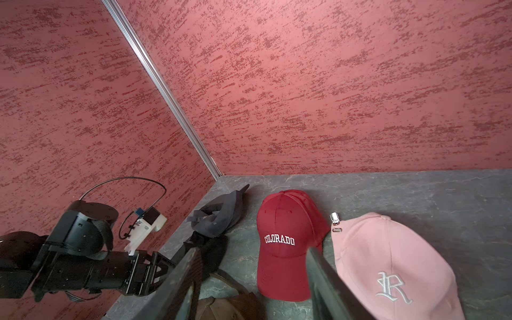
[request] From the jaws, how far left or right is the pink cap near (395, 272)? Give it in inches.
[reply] Approximately 9.2 in to the right.
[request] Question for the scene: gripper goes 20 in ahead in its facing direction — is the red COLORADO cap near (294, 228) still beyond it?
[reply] no
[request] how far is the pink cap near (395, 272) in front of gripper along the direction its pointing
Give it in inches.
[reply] 4.9 in.
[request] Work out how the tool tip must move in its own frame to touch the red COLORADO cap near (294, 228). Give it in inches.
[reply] Move 3.7 in to the right, 9.4 in down and 9.6 in forward.
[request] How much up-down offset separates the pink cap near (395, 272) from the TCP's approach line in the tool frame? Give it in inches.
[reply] Moving 8.1 in down aligns it.
